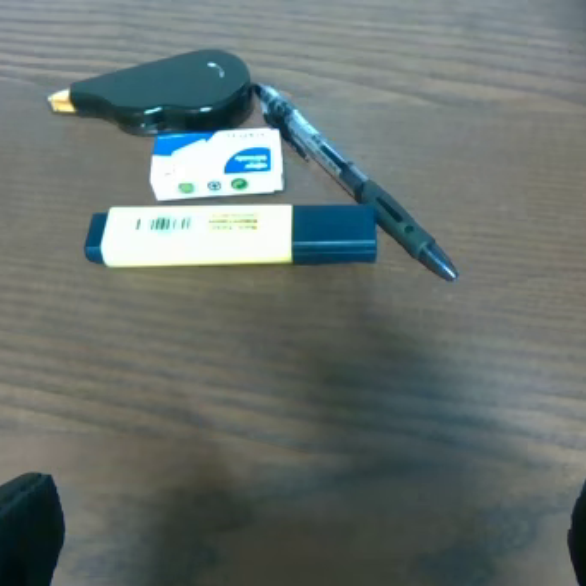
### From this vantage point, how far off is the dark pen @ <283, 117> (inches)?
10.3

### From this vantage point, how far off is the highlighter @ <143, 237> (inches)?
8.6

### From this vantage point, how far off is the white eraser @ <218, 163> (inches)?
9.3

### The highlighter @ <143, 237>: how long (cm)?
11.3

